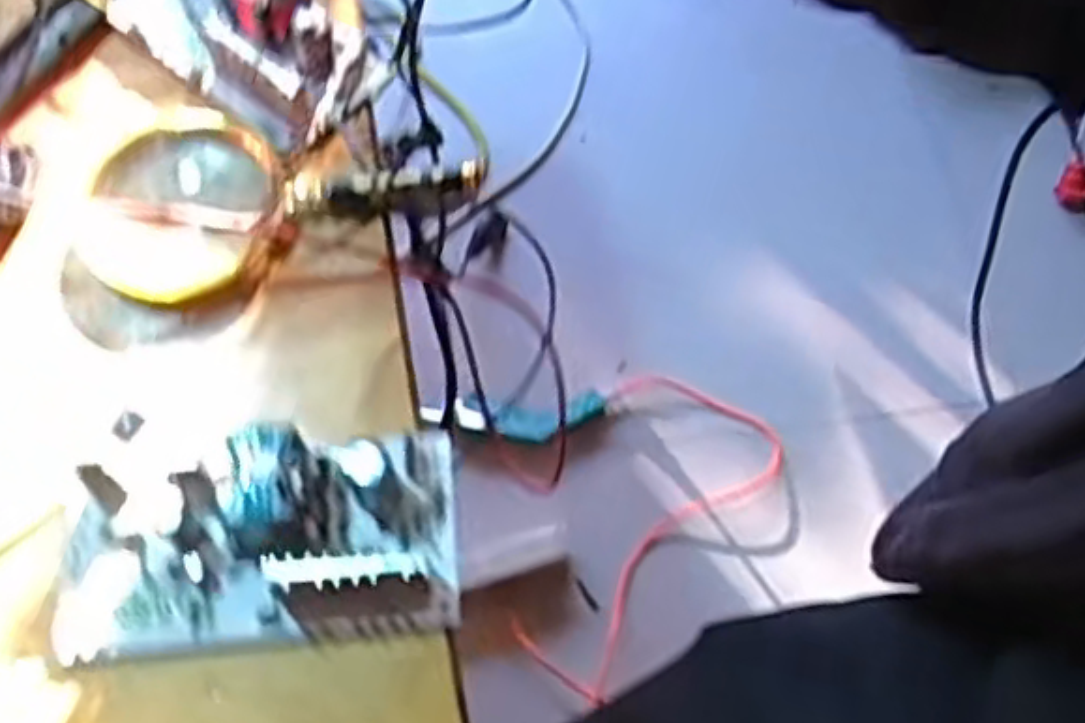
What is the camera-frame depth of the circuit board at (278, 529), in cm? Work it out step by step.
Opposite edges: (61, 560), (455, 522)
Real span across the view ≈ 14.5 cm
Span in the image = √((455 − 61)² + (560 − 522)²) = 396 px
Focal length ≈ 1140 px
Distance = focal length × real span ÷ span in the image = 1140 × 14.5 ÷ 396 = 41.7 cm
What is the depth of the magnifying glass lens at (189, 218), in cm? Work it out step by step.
Opposite edges: (77, 203), (276, 203)
Real span across the view ≈ 8.7 cm
Span in the image = 276 − 77 = 199 px
Distance = focal length × real span ÷ span in the image = 1140 × 8.7 ÷ 199 = 49.8 cm
